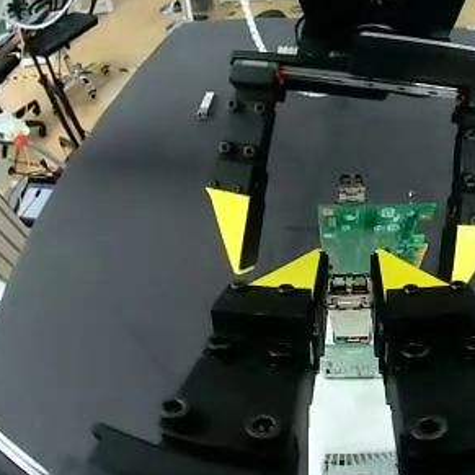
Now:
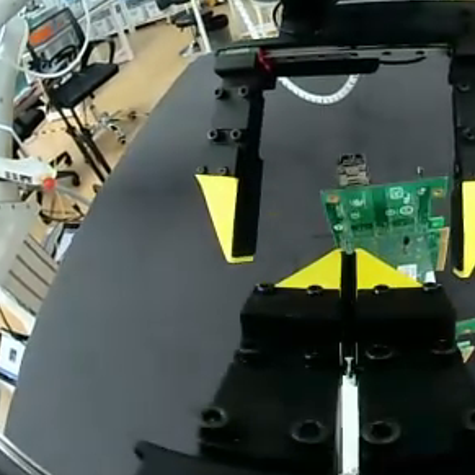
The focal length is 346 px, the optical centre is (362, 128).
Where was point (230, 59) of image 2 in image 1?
[247, 71]
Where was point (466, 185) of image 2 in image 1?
[461, 227]
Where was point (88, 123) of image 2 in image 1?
[61, 73]
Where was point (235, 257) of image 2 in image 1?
[242, 269]
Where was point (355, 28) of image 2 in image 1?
[377, 63]
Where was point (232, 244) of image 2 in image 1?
[240, 257]
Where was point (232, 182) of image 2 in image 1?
[244, 199]
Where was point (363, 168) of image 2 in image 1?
[362, 190]
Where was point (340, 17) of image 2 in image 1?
[364, 49]
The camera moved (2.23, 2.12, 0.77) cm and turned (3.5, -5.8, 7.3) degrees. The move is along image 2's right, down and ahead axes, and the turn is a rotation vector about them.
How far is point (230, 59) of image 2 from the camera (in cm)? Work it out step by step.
Match in image 1: (247, 71)
Lens distortion: too large to triangulate
Estimated depth ≈ 15.7 cm
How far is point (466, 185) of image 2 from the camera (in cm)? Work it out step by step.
Match in image 1: (461, 227)
Lens distortion: too large to triangulate
Estimated depth ≈ 11.8 cm
